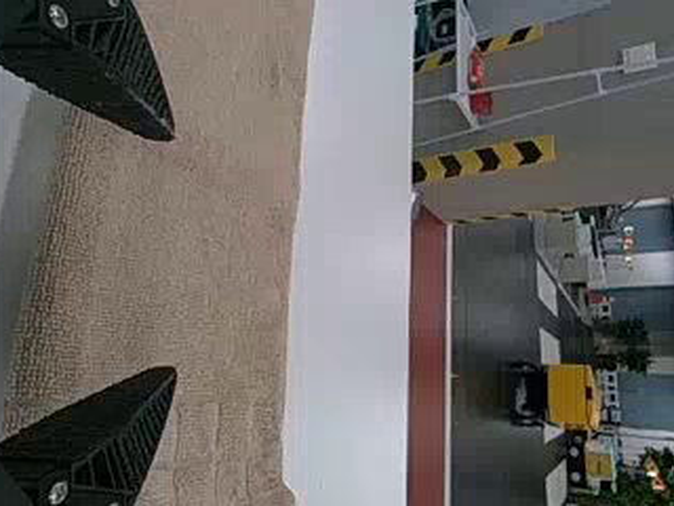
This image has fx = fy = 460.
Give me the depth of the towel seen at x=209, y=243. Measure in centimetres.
Looks like 26.1 centimetres.
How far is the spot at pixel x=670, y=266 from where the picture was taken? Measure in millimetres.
12269 millimetres.
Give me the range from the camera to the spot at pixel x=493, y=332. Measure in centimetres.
Estimated at 410.2 centimetres.
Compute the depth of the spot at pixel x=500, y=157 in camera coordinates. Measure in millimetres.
The spot at pixel x=500, y=157 sits about 2166 millimetres away.
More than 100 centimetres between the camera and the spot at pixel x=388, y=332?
No
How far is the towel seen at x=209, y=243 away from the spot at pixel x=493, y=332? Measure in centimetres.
Roughly 418.6 centimetres in a straight line.
